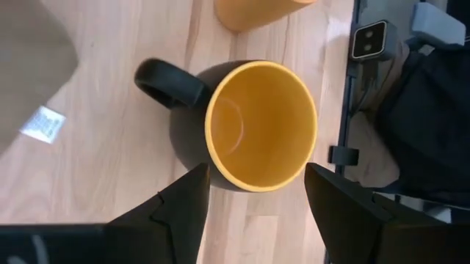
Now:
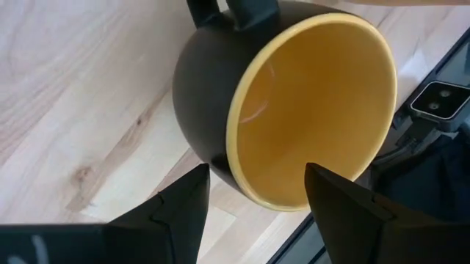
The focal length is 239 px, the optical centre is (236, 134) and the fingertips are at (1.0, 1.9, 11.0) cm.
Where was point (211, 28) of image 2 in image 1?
[178, 109]
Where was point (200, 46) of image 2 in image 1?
[176, 119]
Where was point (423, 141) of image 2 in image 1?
[378, 76]
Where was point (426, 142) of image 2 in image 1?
[380, 75]
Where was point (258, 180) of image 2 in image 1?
[263, 179]
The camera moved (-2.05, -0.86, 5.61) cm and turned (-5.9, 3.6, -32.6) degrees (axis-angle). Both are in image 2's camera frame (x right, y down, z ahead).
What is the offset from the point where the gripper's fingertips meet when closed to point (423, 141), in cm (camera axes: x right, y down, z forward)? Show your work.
Match in image 1: (378, 76)
Lens distortion: small
With the camera's turn undone = (378, 76) rotated by (5.9, -3.6, 32.6) degrees = (376, 134)
Parallax in x = 376 - 423 = -47 px
Pixels from centre = 376 - 236 = 140 px
Depth = (focal length · move right - pixels from centre · move ahead) / parallax = (239 · (-2.05) - 140 · 5.61) / (-47) = (-489.95 - 785.4) / (-47) = -1275.35 / (-47) = 27.1 cm
Right of the camera ≈ 21.5 cm
Down from the camera ≈ 0.9 cm
From the fingertips = (right, down, depth) - fingertips = (21.5, 0.9, 27.1) - (1.0, 1.9, 11.0) = (20.5, -1.0, 16.1) cm
Between the fingers? no
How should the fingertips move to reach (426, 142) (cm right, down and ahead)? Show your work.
Match in image 1: (380, 75)
Lens distortion: small
With the camera's turn undone = (380, 75) rotated by (5.9, -3.6, 32.6) degrees = (378, 134)
Parallax in x = 378 - 426 = -48 px
Pixels from centre = 378 - 236 = 142 px
Depth = (focal length · move right - pixels from centre · move ahead) / parallax = (239 · (-2.05) - 142 · 5.61) / (-48) = (-489.95 - 796.62) / (-48) = -1286.57 / (-48) = 26.8 cm
Right of the camera ≈ 21.6 cm
Down from the camera ≈ 1.0 cm
From the fingertips = (right, down, depth) - fingertips = (21.6, 1.0, 26.8) - (1.0, 1.9, 11.0) = (20.6, -0.9, 15.8) cm
Between the fingers? no
